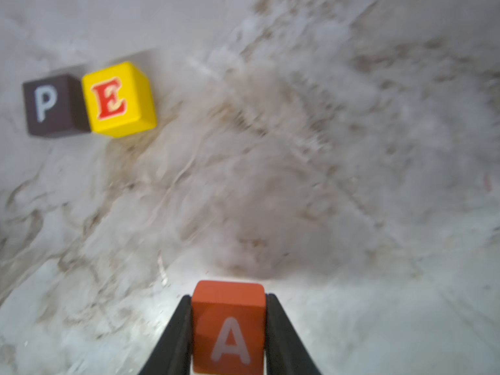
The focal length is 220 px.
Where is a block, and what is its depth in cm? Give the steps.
Pixel: (228, 304)
Edge pixels: (193, 327), (264, 330)
Span in pixels = sqrt((264 - 193)^2 + (330 - 327)^2) = 71 px
Real span ≈ 2.6 cm
Depth = focal length * real span / span in pixels = 220 * 2.6 / 71 = 8.1 cm
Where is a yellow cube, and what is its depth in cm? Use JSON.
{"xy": [117, 91], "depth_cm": 11.3}
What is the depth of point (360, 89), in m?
0.116
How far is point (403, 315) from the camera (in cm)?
11.6
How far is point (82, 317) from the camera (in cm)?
14.1
